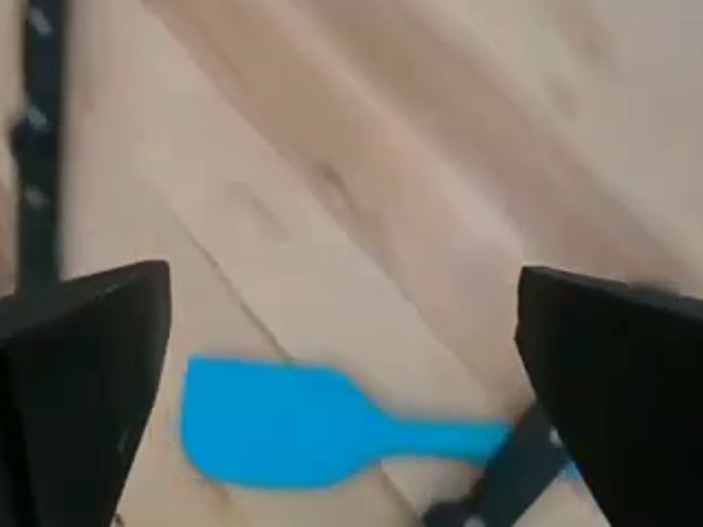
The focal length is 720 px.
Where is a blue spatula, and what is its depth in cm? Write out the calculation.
Location: (287, 431)
Edge pixels: (184, 416), (497, 447)
Size in the image = sqrt((497 - 184)^2 + (447 - 416)^2) = 315 px
True size ≈ 10.3 cm
Depth = focal length * true size / size in the image = 720 * 10.3 / 315 = 23.5 cm
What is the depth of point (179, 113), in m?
0.280
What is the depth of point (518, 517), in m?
0.221
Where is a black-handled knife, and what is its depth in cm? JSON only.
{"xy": [463, 525], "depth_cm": 22.0}
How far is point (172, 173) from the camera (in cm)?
27.3
